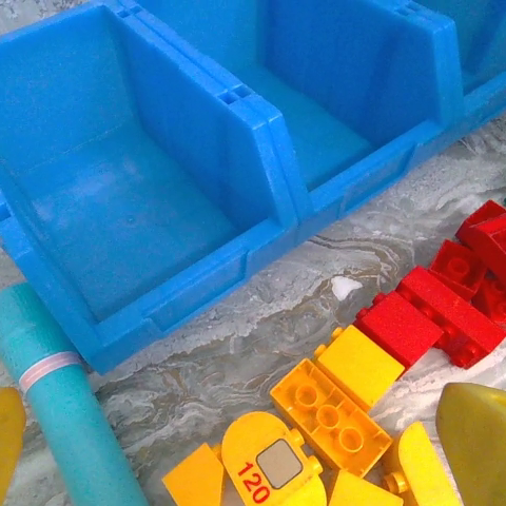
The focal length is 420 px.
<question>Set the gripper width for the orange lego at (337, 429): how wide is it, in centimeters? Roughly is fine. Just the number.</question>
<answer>3</answer>
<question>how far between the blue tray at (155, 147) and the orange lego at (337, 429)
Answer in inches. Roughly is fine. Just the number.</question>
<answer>11</answer>
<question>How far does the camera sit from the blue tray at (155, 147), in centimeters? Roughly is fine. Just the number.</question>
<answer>38</answer>
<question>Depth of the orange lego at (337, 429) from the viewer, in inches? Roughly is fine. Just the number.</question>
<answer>9</answer>
